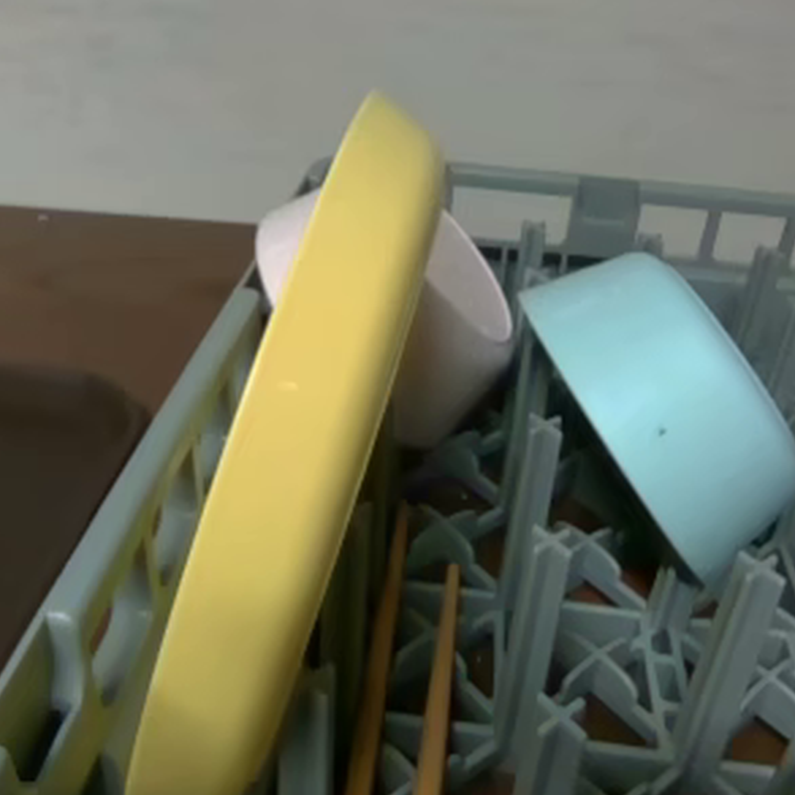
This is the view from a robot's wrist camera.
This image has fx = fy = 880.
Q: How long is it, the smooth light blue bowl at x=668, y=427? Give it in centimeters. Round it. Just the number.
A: 10
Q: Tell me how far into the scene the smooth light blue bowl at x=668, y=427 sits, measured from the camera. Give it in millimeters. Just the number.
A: 259
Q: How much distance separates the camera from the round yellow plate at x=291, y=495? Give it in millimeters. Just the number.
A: 144
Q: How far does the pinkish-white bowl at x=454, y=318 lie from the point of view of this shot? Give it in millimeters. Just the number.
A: 328
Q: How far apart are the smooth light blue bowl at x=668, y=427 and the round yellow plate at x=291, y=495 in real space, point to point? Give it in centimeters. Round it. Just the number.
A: 15
